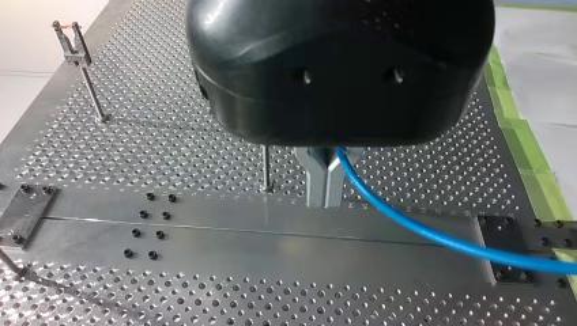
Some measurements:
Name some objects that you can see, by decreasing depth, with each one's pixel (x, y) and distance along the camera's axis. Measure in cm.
thin metal post: [100, 112]; 66.6 cm
thin metal post: [267, 186]; 59.0 cm
metal post with clip: [79, 56]; 58.1 cm
thin metal post: [3, 256]; 46.4 cm

